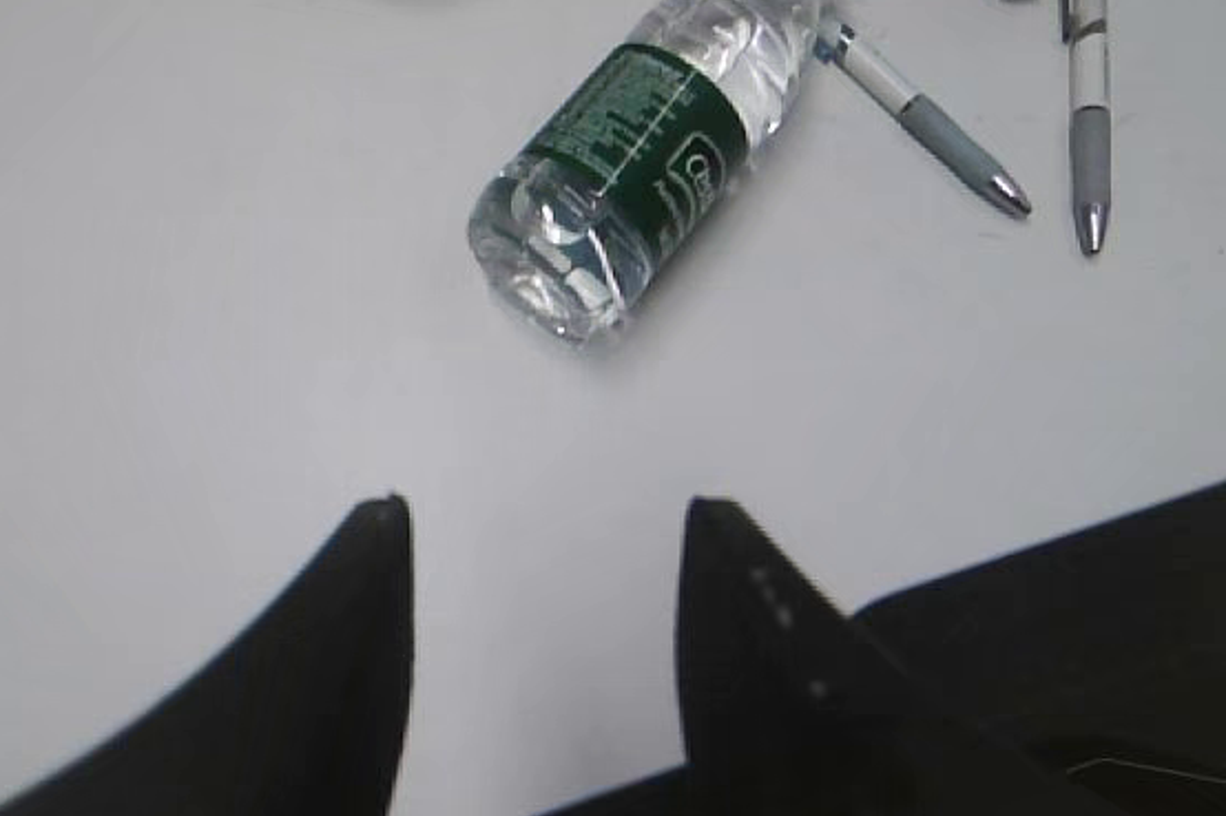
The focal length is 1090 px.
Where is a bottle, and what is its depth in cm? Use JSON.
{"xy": [574, 226], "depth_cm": 32.1}
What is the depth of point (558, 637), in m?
0.319
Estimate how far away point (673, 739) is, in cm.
30.5
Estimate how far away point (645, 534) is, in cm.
33.1
